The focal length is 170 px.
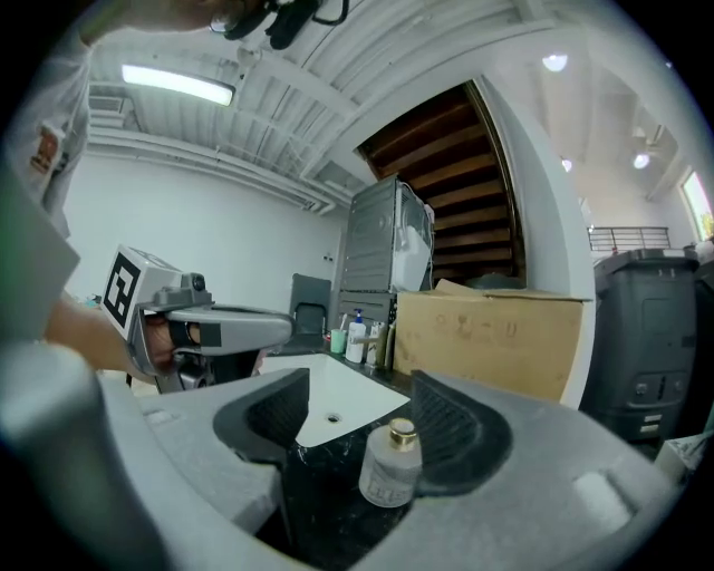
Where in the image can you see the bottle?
(391, 470)

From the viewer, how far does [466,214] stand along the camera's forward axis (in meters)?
1.791

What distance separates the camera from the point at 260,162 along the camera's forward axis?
203.3 centimetres

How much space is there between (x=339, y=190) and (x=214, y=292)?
7.549 ft

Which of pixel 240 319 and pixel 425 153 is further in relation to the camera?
pixel 425 153

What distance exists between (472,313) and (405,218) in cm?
90.7

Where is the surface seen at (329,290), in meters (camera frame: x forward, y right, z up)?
(2.820, -0.496, -0.131)

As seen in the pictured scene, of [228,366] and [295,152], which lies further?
[295,152]

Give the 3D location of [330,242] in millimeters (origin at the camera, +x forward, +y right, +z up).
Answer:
(3057, -523, 750)

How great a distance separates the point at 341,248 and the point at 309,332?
5.515 ft

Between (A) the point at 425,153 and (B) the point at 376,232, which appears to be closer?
(B) the point at 376,232

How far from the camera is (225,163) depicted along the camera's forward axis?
5.191 ft

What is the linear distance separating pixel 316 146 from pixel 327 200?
875 millimetres

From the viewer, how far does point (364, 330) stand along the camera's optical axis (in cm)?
62.2

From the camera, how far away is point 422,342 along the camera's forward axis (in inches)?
19.29

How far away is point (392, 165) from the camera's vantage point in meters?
1.759

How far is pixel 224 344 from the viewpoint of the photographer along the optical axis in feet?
0.363

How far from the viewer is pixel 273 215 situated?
2366 millimetres
